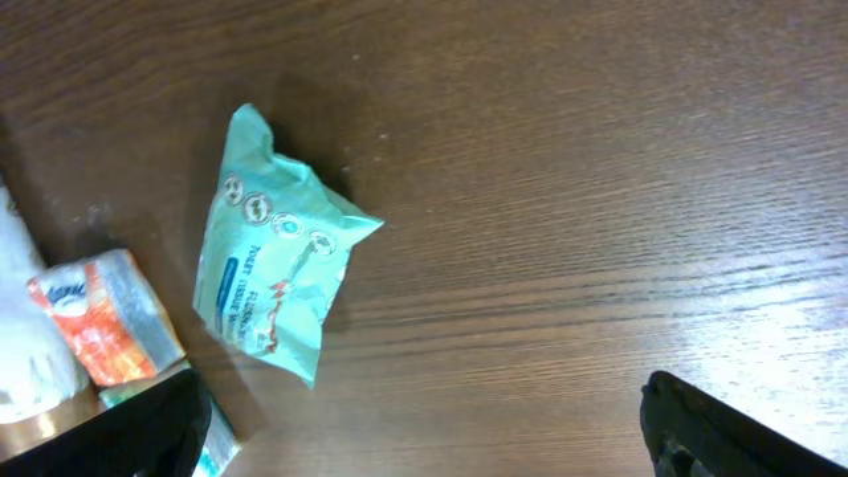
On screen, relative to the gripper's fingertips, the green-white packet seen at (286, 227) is higher.
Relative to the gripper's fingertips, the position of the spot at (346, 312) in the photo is higher.
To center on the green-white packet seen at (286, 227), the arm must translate left.
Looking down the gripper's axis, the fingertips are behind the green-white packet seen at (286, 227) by 10 centimetres.
